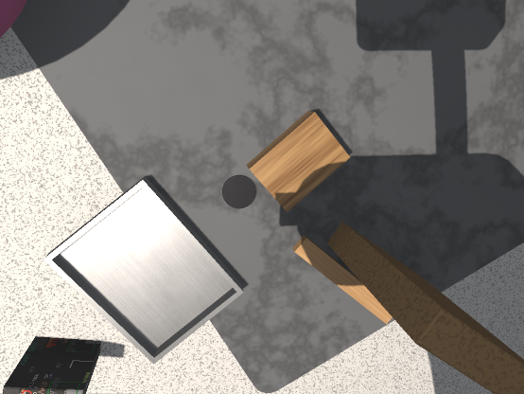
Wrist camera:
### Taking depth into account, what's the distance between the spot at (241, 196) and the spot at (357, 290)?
~4.4 inches

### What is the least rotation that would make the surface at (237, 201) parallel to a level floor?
~0 degrees

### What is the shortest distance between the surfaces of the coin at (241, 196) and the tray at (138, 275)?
~1.2 inches

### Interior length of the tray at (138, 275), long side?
~3.8 inches

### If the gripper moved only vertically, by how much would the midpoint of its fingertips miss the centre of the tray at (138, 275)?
~3.2 inches

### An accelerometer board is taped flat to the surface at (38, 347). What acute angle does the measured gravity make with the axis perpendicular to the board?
~90 degrees

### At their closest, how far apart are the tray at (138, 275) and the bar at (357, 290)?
~1.8 inches

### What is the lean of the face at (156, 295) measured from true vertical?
~90 degrees

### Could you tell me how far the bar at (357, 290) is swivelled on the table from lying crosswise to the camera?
~40 degrees

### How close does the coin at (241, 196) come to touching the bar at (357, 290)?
~1.8 inches

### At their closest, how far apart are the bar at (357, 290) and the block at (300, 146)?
~1.1 inches

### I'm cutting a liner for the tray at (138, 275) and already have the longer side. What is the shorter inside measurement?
~2.9 inches

